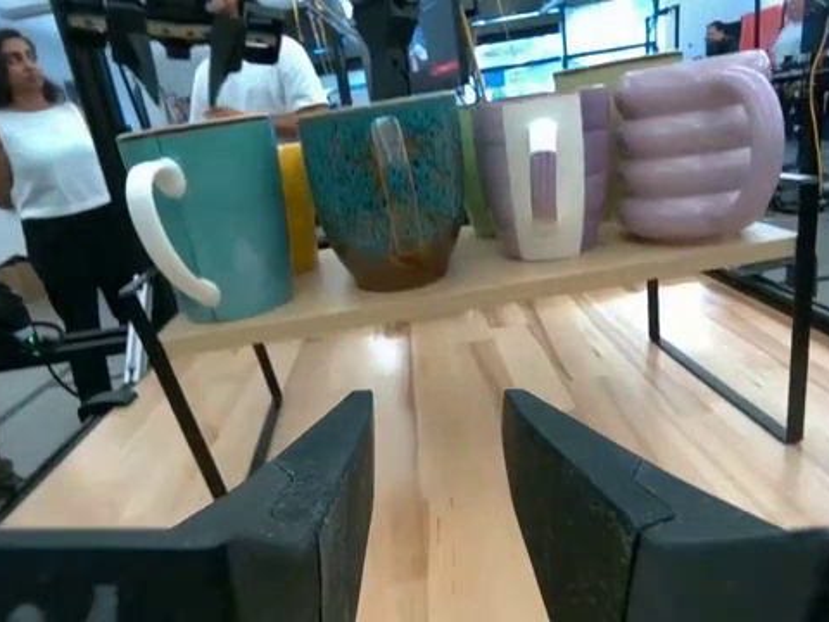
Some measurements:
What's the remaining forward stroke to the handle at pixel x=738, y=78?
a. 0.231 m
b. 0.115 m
a
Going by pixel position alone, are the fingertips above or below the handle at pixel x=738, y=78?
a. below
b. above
a
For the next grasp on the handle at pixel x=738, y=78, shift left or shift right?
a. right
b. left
a
